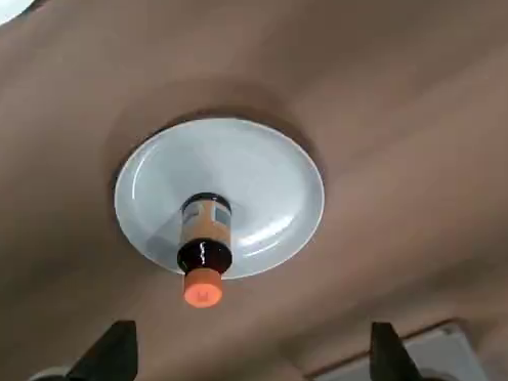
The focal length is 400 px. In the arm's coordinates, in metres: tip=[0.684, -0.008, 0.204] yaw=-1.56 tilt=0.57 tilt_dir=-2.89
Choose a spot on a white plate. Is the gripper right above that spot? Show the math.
White plate: pixel (240, 160)
Going straight down, the gripper lands at: (230, 104)
Error right in the picture ~ 0.004 m
Error up in the picture ~ -0.051 m
Picture right, in the arm's axes = (cos(yaw), sin(yaw)) = (cos(-1.56), sin(-1.56)) = (0.011, -1.000)
Picture up, in the arm's axes = (-sin(yaw), cos(yaw)) = (1.000, 0.011)
Move = error right * picture right + error up * picture up = 0.004 * (0.011, -1.000) + (-0.051) * (1.000, 0.011) = (-0.051, -0.005) m
Target = tip + move = (0.684, -0.008) + (-0.051, -0.005) = (0.633, -0.013) m
Length of the move = sqrt((-0.051)**2 + (-0.005)**2) = 0.051 m
Lined up (within 0.02 m)? 0.051 >= 0.02, so no
